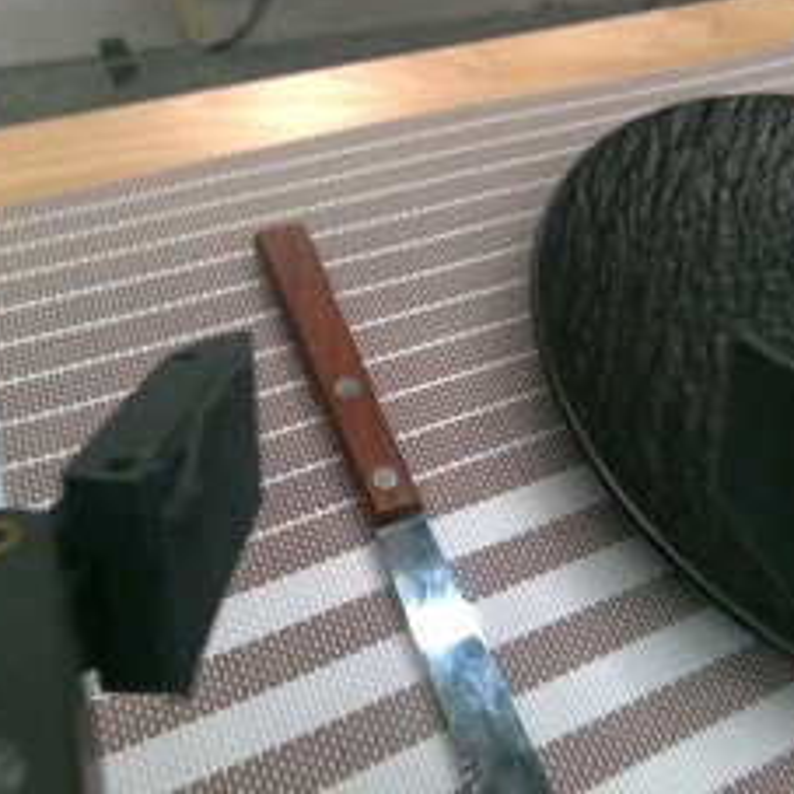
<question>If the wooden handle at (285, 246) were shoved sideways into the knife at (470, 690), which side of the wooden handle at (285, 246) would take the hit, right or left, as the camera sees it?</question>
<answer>Right.</answer>
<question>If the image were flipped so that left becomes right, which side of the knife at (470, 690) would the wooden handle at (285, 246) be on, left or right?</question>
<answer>Right.</answer>
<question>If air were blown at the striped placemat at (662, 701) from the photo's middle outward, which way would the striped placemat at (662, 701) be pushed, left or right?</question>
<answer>Right.</answer>
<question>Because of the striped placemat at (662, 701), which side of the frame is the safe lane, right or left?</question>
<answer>Left.</answer>
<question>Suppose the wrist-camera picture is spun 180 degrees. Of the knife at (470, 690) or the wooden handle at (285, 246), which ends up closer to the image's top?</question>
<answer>The knife.</answer>
